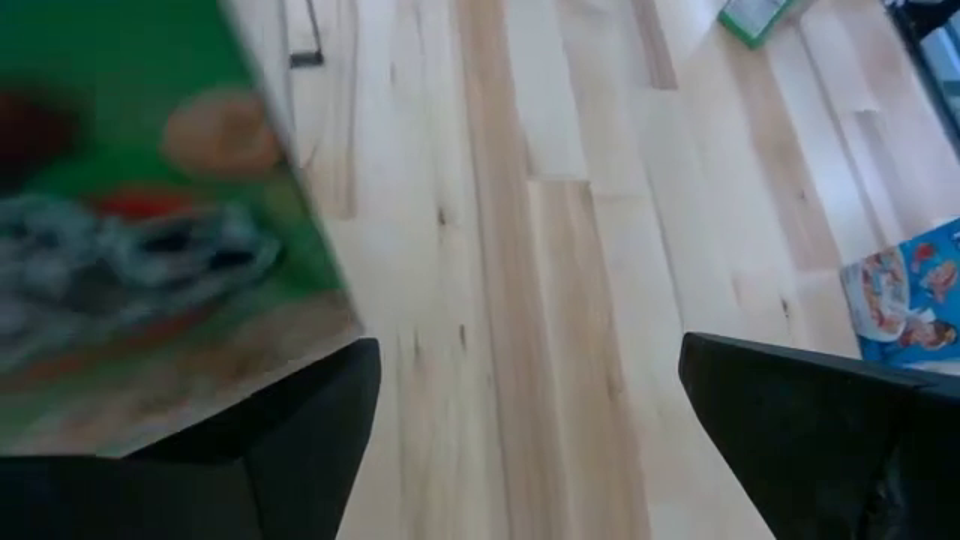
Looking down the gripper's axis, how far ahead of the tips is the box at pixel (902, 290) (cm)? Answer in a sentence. The approach depth from the fingertips to the box at pixel (902, 290) is about 17.7 cm.
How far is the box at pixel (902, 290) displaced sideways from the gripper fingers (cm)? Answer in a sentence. The side offset from the fingertips to the box at pixel (902, 290) works out to 24.4 cm to the right.
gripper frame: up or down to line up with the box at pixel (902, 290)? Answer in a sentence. For pointing at the box at pixel (902, 290), the required vertical shift in the gripper's frame is down.
